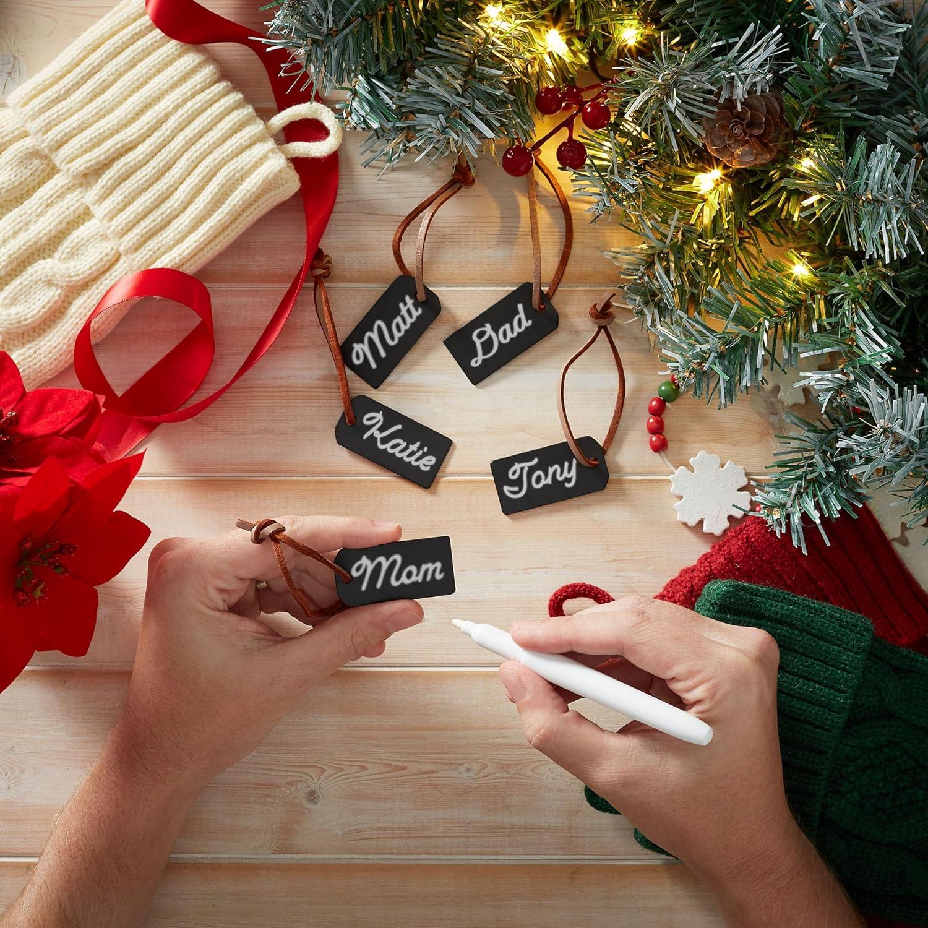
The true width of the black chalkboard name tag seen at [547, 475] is 3 cm.
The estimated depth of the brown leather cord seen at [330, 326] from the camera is 59 cm.
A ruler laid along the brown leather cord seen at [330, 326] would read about 9 cm.
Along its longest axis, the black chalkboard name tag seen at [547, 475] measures 6 cm.
